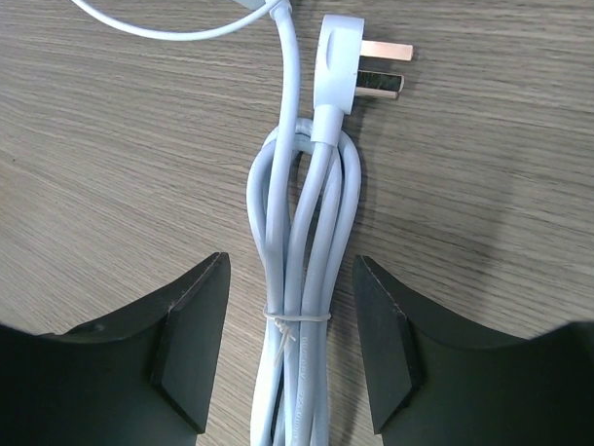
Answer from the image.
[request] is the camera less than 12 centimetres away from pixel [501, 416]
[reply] Yep
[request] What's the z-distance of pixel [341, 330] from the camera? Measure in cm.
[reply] 17.6
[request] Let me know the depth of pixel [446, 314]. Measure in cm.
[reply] 8.8
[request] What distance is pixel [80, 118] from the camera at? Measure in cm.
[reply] 26.9
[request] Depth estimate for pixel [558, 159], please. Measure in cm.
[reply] 13.2
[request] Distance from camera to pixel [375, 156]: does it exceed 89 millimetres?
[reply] Yep
